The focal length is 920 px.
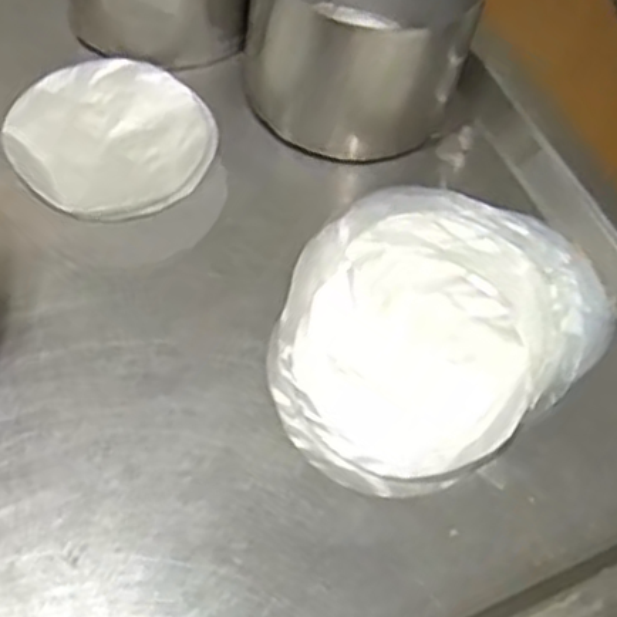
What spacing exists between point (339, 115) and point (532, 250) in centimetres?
14.6

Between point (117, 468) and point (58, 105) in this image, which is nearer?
point (117, 468)

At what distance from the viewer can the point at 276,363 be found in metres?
0.503

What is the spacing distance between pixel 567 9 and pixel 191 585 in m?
1.765

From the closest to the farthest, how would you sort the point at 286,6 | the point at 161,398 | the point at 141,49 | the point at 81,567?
the point at 81,567 < the point at 161,398 < the point at 286,6 < the point at 141,49

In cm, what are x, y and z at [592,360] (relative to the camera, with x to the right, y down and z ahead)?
(16.1, 3.0, 52.0)

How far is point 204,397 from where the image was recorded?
496 millimetres

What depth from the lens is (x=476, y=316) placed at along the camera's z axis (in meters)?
0.510

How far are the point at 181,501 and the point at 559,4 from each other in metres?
1.750

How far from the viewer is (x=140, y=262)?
1.747ft

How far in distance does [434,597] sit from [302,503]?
0.265 feet

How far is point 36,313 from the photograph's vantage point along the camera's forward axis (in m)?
0.517

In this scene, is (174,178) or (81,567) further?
(174,178)

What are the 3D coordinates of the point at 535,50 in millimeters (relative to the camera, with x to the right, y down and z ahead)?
(471, -535, 1931)

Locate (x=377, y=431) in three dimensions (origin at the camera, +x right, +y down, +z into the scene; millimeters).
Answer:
(36, 65, 483)

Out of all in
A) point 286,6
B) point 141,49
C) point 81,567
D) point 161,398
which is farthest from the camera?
point 141,49

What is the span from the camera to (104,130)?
58.3 centimetres

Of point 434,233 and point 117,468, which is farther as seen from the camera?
point 434,233

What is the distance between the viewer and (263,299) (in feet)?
1.730

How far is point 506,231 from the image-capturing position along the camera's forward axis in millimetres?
549

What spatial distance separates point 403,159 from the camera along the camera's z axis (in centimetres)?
59.6

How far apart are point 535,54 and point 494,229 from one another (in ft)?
4.939

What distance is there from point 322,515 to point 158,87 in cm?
30.2
